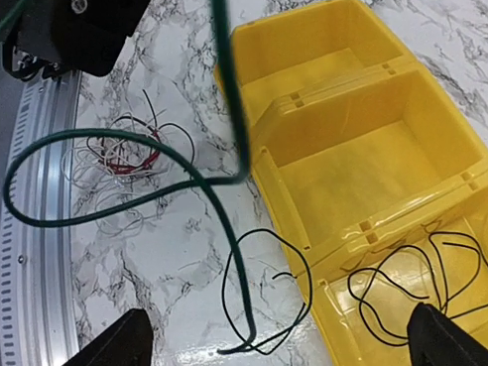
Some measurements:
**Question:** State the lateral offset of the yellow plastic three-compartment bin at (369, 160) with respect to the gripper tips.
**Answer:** Close to 8.9 cm right.

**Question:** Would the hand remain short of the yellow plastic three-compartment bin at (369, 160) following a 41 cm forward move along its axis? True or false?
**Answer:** False.

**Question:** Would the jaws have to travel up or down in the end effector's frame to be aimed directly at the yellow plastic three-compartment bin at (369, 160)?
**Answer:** Move down.

